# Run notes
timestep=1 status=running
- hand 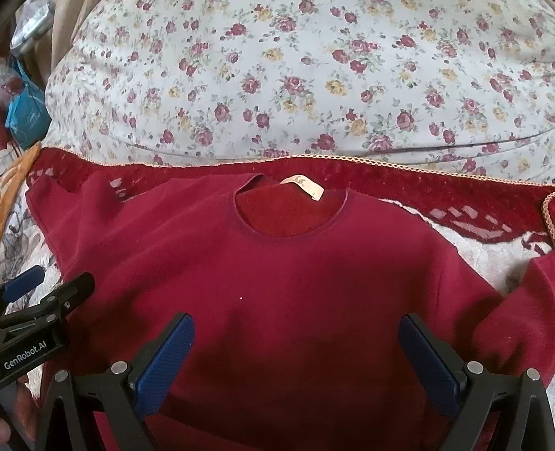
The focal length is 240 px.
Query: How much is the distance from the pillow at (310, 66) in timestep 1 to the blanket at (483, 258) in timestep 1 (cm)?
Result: 31.2
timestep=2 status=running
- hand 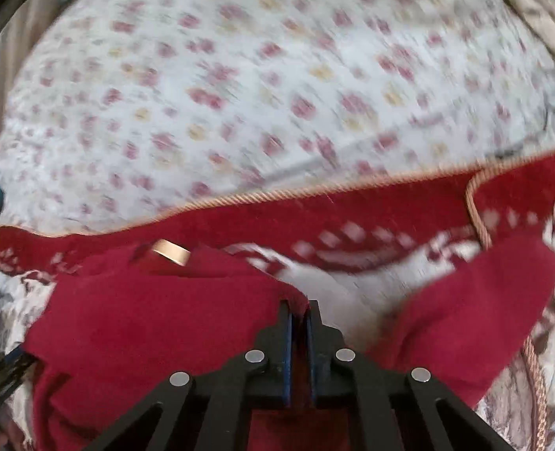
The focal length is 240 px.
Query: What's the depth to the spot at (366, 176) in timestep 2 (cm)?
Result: 28.4
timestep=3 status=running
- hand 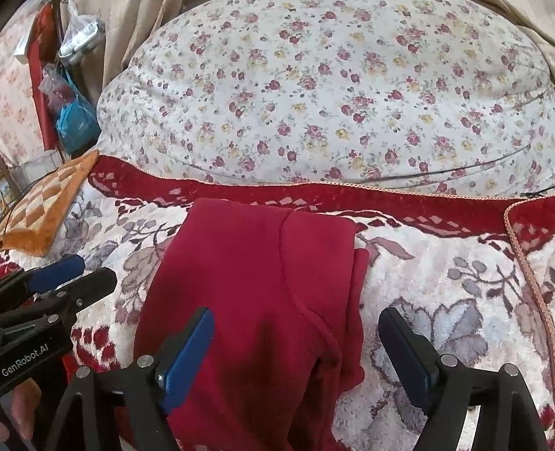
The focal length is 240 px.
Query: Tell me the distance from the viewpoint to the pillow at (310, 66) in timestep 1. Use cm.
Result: 28.0
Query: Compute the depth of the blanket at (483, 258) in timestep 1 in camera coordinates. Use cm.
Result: 16.6
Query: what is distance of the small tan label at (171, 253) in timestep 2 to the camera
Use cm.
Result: 24.7
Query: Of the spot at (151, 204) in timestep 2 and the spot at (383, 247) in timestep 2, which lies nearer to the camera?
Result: spot at (383, 247) in timestep 2
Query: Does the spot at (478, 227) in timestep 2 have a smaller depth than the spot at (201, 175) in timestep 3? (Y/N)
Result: Y
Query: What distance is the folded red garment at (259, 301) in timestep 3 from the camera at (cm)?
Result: 17.8
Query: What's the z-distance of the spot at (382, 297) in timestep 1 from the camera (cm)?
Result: 14.0
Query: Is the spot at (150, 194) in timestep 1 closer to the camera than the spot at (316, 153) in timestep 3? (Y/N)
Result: Y
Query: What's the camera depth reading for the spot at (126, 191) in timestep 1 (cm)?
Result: 32.8
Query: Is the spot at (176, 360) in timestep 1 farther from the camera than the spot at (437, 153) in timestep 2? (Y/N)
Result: N
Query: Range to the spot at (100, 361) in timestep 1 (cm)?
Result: 11.8
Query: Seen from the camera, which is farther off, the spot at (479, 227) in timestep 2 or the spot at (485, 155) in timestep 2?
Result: spot at (485, 155) in timestep 2
